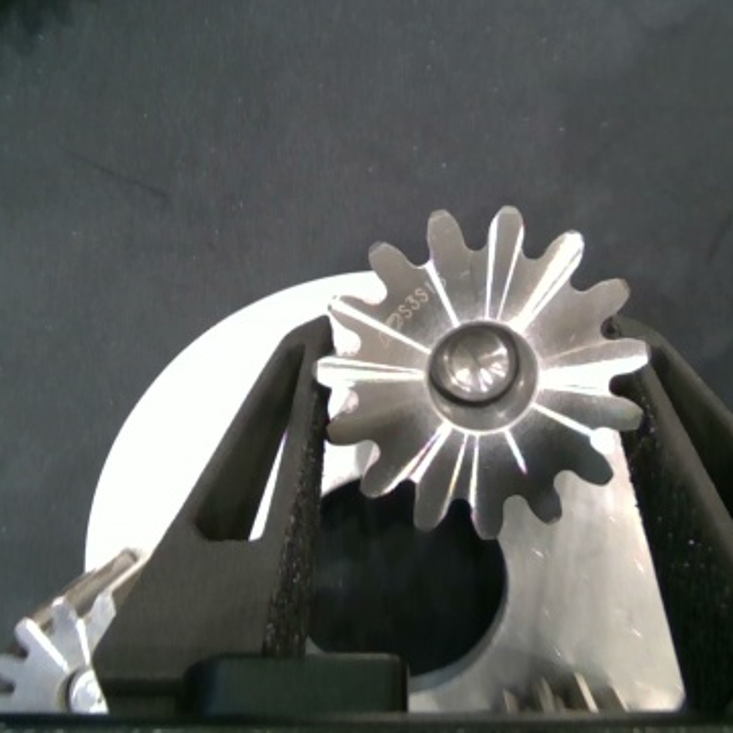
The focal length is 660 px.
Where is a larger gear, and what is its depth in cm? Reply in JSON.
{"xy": [475, 365], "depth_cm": 9.9}
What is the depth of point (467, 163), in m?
0.147
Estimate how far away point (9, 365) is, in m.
0.152
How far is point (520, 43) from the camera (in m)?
0.145
